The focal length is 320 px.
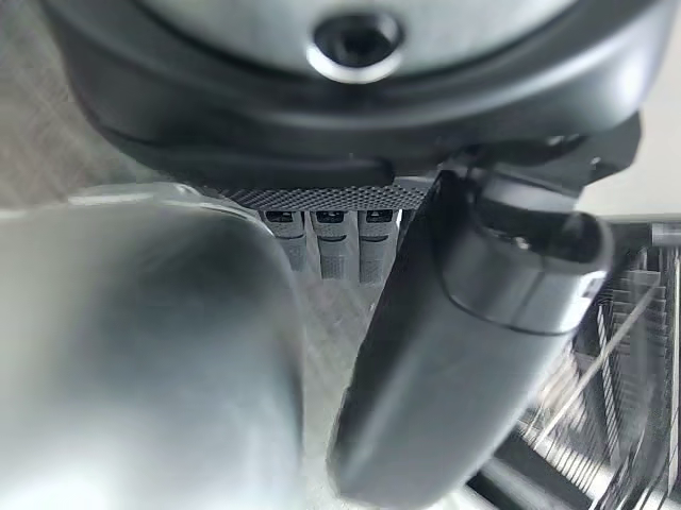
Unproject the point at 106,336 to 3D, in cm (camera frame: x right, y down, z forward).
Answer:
(-5.9, 1.6, 7.7)

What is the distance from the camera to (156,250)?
2.74 inches

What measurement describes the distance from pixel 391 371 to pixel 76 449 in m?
0.064

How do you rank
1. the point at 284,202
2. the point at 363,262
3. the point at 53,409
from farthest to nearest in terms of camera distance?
the point at 363,262 > the point at 284,202 > the point at 53,409

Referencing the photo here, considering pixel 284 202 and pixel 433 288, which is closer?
pixel 433 288

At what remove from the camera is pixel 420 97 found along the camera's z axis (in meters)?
0.050

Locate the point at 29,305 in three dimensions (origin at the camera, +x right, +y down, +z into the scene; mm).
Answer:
(-79, 9, 77)

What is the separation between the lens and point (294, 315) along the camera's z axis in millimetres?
113

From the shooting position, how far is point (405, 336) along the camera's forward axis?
0.064 meters

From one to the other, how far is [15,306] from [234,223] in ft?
0.180

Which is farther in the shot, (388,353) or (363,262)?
(363,262)

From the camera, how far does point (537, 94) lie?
4.8 cm

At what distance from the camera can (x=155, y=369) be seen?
77 millimetres

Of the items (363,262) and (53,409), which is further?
(363,262)

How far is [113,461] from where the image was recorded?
0.065m

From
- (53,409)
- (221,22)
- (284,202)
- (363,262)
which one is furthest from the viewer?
(363,262)

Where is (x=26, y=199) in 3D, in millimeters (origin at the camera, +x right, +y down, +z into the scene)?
(-454, -95, 440)

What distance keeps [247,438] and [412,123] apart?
8.5 centimetres

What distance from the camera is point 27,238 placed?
69 millimetres

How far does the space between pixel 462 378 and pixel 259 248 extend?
0.058 metres

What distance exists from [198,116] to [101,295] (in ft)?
0.121

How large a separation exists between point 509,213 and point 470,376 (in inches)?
1.23

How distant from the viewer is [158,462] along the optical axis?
7.0 centimetres
